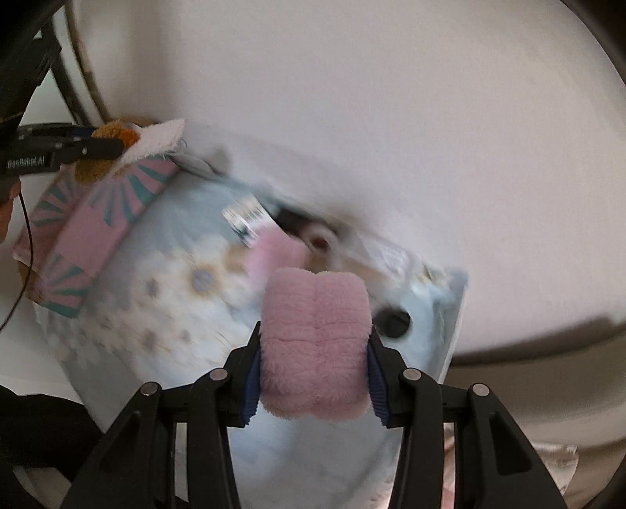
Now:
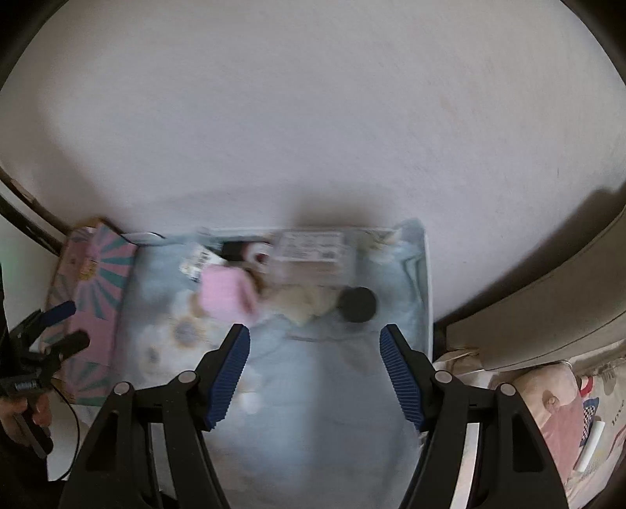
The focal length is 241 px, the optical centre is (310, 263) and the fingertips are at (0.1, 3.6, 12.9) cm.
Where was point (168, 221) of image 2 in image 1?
[233, 161]
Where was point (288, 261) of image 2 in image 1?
[352, 259]
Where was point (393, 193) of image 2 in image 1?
[459, 241]
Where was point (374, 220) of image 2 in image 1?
[432, 255]
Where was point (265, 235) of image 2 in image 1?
[328, 221]
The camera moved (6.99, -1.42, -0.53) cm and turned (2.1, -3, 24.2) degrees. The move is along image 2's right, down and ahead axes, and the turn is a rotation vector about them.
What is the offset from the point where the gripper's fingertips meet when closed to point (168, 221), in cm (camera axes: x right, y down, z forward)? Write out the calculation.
In image 1: (233, 161)
Lens distortion: too large to triangulate
Estimated depth ~ 28.4 cm
Right of the camera ~ -19.3 cm
Down from the camera ~ -5.6 cm
From the fingertips = (right, down, depth) - fingertips = (-19.3, -5.6, 28.4) - (0.1, 3.6, 12.9) = (-19.4, -9.2, 15.5) cm
Between the fingers? no
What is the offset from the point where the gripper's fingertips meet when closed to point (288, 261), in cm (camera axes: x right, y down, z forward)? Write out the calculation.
In image 1: (352, 259)
Lens distortion: small
With the camera's turn undone = (352, 259) rotated by (-2.1, 3, -24.2) degrees = (361, 248)
Disparity in x = 361 - 288 = 73 px
Pixels from centre = 361 - 310 = 51 px
Depth = (focal length * move right - pixels from centre * move ahead) / disparity = (241 * 6.99 - 51 * (-0.53)) / 73 = (1684.59 - (-27.03)) / 73 = 1711.62 / 73 = 23.4 cm
Right of the camera = (x - centre x) * depth / focal length = (288 - 310) * 23.4 / 241 = -2.1 cm
Down from the camera = (y - centre y) * depth / focal length = (261 - 263) * 23.4 / 241 = -0.2 cm
From the fingertips = (right, down, depth) - fingertips = (-2.1, -0.2, 23.4) - (0.1, 3.6, 12.9) = (-2.2, -3.8, 10.5) cm
Between the fingers? no
